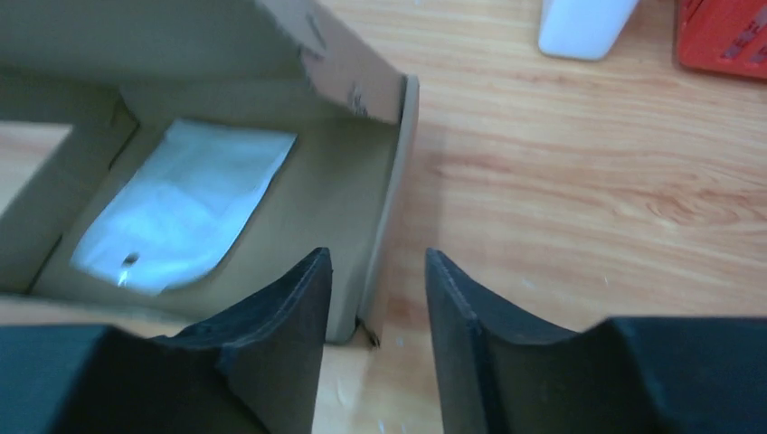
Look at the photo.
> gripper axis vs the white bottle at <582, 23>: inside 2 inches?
No
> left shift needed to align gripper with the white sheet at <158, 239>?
Yes
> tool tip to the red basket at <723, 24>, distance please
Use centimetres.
24.7
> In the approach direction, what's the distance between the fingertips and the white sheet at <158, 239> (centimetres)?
5.5
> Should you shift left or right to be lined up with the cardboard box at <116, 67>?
left
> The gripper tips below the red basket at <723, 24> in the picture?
Yes
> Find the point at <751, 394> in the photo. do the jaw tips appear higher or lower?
Higher
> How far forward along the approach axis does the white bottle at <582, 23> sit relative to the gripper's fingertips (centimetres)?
16.4
